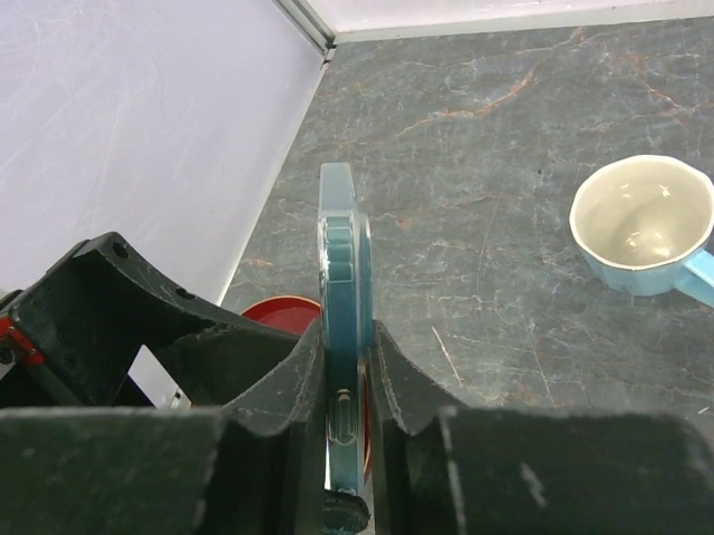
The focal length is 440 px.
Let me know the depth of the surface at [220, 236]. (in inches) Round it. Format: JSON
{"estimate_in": 28}
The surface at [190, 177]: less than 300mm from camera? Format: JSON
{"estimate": false}
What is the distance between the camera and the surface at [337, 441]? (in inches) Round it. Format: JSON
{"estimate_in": 5}
